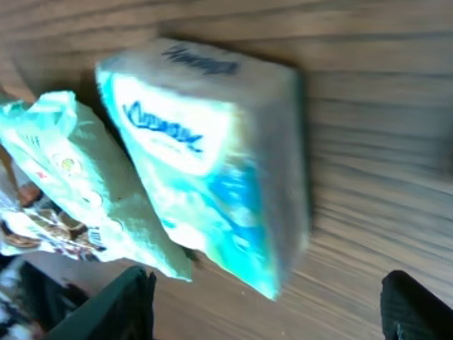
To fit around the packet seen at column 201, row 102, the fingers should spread 5.2cm.
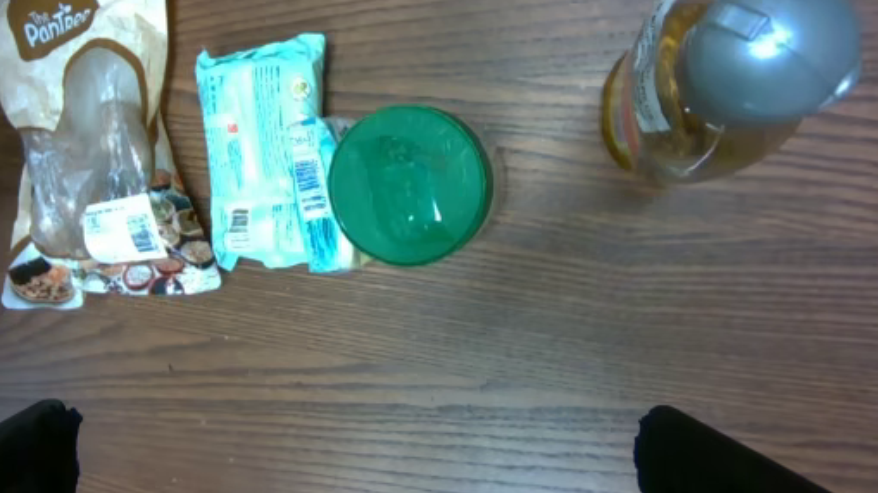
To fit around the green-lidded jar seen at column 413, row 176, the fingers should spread 6.6cm.
